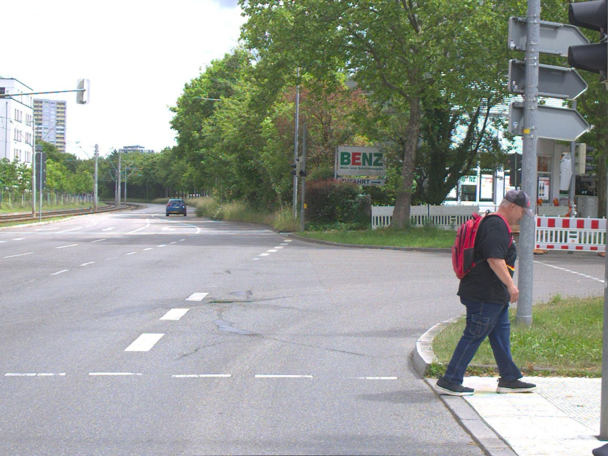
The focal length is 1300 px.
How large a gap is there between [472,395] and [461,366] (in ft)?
0.75

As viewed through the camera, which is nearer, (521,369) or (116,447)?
(116,447)

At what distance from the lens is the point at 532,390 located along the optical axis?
10.0 meters

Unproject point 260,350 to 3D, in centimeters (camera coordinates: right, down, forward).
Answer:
(-43, 122, 1301)

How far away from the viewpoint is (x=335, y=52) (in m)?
47.4

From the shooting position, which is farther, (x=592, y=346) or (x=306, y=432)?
(x=592, y=346)

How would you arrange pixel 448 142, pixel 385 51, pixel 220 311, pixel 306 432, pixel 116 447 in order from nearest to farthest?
pixel 116 447 → pixel 306 432 → pixel 220 311 → pixel 385 51 → pixel 448 142

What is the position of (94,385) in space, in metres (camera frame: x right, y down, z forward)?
(-1.70, 1.27, 10.57)

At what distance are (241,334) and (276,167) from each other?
166 feet

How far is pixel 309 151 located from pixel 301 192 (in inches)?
181

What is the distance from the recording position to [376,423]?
913 cm

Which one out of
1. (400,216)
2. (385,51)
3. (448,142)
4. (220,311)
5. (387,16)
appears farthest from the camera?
(448,142)

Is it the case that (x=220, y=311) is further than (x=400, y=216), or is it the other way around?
(x=400, y=216)

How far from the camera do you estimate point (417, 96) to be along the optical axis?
46.5 metres

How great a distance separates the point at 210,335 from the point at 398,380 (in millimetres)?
3674

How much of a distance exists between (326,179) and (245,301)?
36.4m

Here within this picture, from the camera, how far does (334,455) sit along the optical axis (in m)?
8.05

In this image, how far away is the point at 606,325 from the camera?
15.2m

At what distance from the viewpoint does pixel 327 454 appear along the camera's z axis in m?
7.90

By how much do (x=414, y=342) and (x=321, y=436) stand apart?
5.36 metres

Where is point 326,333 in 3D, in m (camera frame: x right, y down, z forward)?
(0.26, 1.17, 14.53)

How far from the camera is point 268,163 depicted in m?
65.7

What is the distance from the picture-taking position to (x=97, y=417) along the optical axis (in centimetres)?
909
